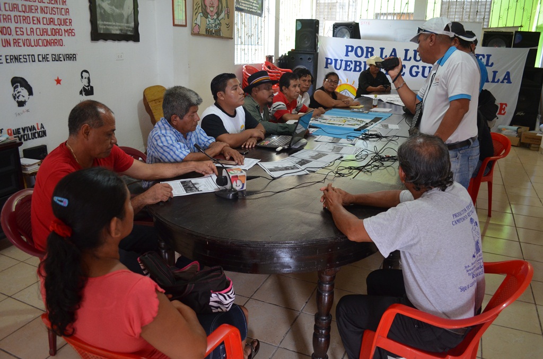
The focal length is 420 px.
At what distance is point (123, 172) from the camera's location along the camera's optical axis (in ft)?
7.23

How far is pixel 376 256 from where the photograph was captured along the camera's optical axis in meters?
2.95

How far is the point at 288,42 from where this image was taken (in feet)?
28.6

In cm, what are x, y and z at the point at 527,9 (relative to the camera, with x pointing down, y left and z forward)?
(-345, -519, 846)

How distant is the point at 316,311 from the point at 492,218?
224 centimetres

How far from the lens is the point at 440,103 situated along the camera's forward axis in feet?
8.33

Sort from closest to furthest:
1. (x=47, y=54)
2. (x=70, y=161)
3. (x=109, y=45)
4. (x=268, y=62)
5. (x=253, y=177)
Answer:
(x=70, y=161) → (x=253, y=177) → (x=47, y=54) → (x=109, y=45) → (x=268, y=62)

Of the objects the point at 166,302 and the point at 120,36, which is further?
the point at 120,36

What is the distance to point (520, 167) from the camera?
5.27 metres

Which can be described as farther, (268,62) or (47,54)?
(268,62)

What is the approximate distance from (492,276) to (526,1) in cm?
794

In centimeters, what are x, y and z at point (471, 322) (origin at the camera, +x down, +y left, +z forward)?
(44, -62, 129)

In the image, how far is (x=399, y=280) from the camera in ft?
5.84

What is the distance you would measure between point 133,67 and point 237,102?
1.85 metres

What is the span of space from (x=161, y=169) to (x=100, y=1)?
7.88 ft

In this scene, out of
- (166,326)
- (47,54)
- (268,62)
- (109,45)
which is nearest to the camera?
(166,326)

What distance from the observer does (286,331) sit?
2.12 metres

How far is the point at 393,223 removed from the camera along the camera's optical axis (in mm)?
1386

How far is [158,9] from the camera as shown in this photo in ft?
14.7

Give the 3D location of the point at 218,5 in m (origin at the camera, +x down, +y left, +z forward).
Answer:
(-2.19, 0.66, 5.25)

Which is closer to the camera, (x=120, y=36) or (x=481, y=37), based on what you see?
(x=120, y=36)

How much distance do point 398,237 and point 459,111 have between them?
132 centimetres

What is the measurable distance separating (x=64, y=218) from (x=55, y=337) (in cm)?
118
